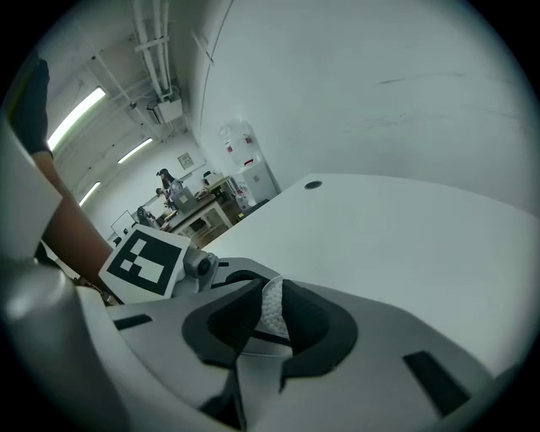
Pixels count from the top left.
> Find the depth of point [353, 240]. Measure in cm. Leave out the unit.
22.5
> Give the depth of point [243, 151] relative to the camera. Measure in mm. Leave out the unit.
1188
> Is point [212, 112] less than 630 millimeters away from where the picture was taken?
nope
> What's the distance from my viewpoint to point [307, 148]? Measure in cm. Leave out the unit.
76.3
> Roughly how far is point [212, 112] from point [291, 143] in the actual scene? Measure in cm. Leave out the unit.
163.3
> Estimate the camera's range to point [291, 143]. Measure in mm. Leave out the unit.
837
